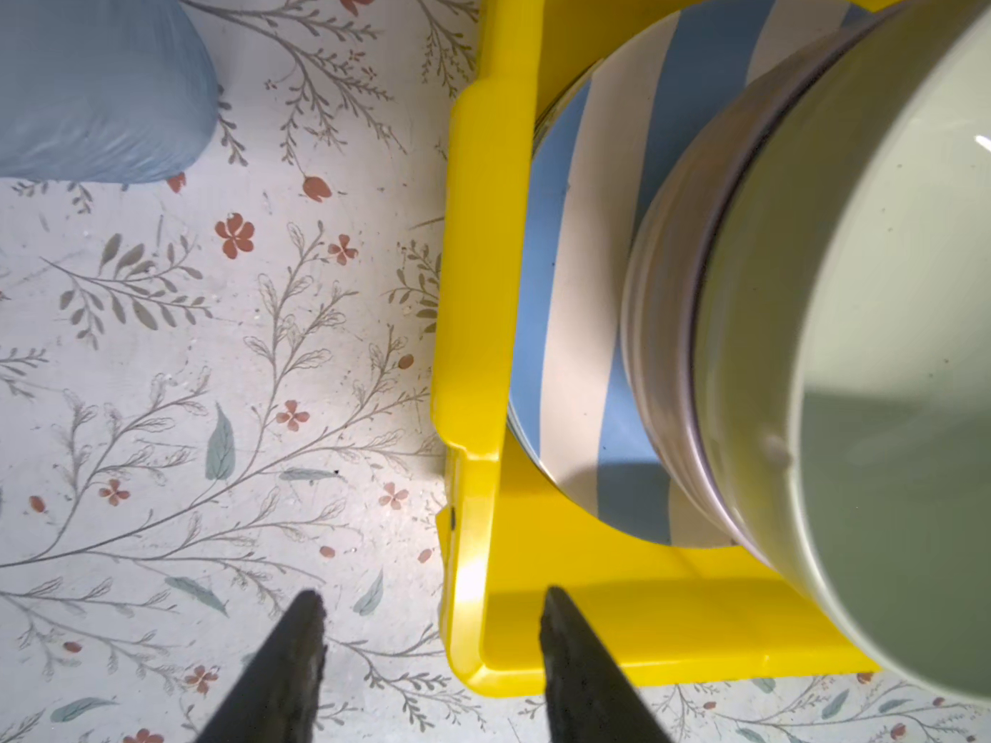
Direction to move the gripper sideways, toward the blue-white striped plate @ [596, 268]: right.
best vertical move in the frame to get away from the blue-white striped plate @ [596, 268]: down
